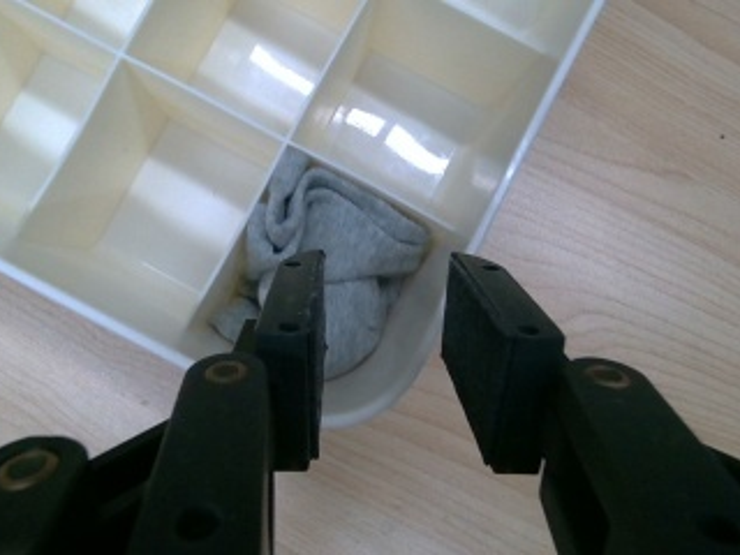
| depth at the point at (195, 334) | 5.7 inches. |
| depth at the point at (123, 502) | 2.4 inches. |
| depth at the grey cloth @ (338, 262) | 6.2 inches. |
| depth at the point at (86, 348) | 7.4 inches. |
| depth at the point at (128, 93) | 6.3 inches. |
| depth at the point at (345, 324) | 6.3 inches. |
